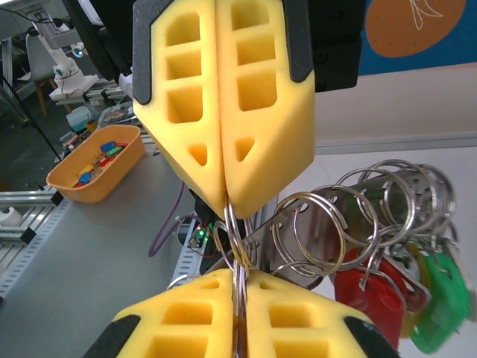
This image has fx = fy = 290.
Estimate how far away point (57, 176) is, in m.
0.724
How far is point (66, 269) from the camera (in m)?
0.573
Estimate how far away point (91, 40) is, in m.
0.376
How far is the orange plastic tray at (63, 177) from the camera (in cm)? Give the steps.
Real span ≈ 24.8 cm
Edges: (66, 196), (135, 127)
Span in the image = √((135 - 66)² + (196 - 127)²) = 98 px
Distance from the camera = focal length × real span / span in the image = 290 × 24.8 / 98 = 73.4 cm
